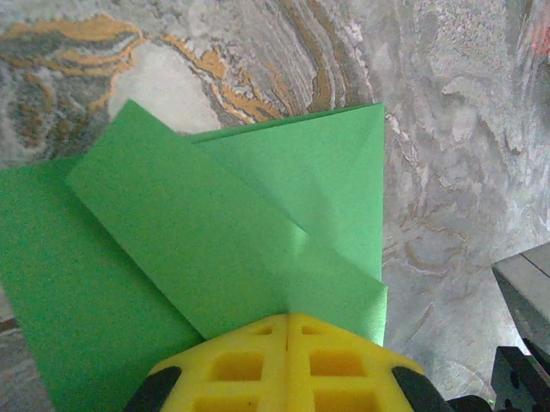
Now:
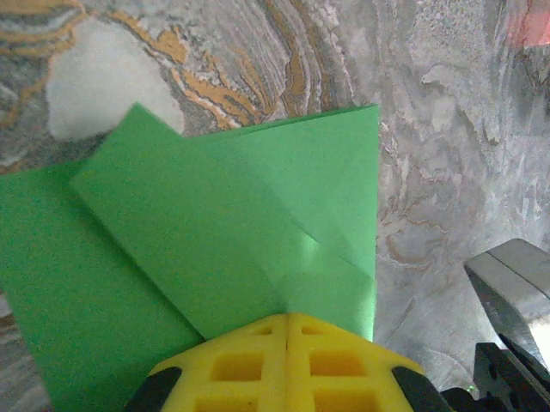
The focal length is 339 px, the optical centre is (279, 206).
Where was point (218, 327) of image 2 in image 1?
moved
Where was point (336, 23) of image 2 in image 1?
[360, 39]
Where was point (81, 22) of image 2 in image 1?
[138, 46]
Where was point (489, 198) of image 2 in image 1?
[510, 208]
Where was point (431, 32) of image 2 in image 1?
[453, 45]
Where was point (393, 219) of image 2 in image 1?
[412, 225]
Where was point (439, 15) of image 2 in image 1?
[461, 29]
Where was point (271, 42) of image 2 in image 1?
[300, 58]
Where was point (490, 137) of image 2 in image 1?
[512, 147]
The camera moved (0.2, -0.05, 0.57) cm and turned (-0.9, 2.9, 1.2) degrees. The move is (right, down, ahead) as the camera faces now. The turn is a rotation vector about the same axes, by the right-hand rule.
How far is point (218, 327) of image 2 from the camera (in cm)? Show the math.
Same point in image 1: it moved, so can't triangulate
Depth by eye ≈ 7.8 cm
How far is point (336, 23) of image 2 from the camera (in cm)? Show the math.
Same point in image 1: (360, 39)
Lens distortion: small
Corrected for the turn = (360, 39) rotated by (0.9, -2.9, -1.2) degrees = (339, 33)
Shift in y = 33 - 23 = 10 px
Pixels from centre = 33 - 206 = -173 px
Depth = (focal length * move down - pixels from centre * move ahead) / shift = (339 * (-0.05) - (-173) * 0.57) / 10 = (-16.95 - (-98.61)) / 10 = 81.66 / 10 = 8.2 cm
